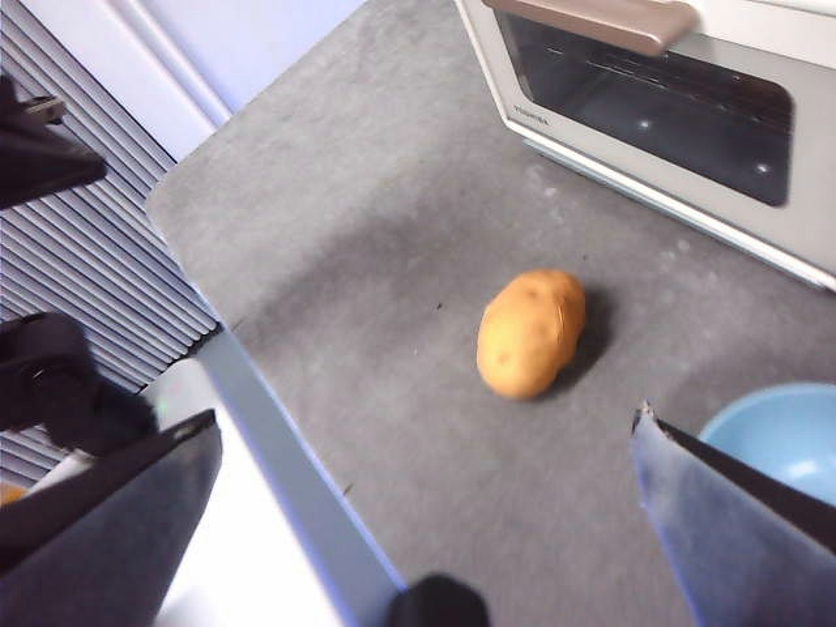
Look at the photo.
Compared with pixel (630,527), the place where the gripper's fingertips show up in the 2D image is higher.
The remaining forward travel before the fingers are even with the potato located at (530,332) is 23 cm.
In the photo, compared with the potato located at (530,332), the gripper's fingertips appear lower.
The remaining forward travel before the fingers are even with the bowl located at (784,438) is 15 cm.
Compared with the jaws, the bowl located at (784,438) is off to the right.
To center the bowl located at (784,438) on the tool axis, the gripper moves 19 cm right and 11 cm down.
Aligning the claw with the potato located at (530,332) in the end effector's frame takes 7 cm right and 8 cm down.
